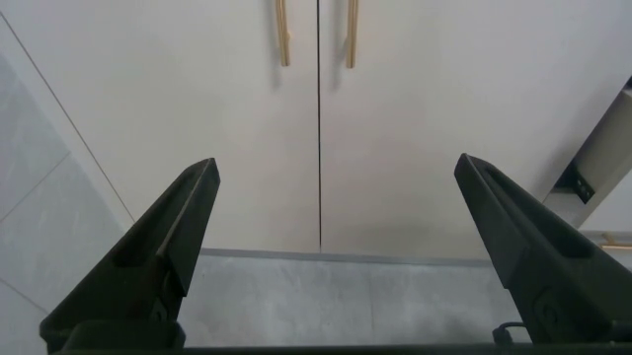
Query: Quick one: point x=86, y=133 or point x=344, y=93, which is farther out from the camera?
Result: Point x=86, y=133
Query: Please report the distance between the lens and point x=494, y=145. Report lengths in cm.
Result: 45.9 centimeters
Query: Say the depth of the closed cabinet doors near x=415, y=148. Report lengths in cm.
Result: 46.7 centimeters
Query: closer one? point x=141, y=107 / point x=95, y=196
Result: Point x=141, y=107
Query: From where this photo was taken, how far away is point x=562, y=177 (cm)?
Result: 52.5 centimeters
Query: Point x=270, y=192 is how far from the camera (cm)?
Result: 54.5 centimeters
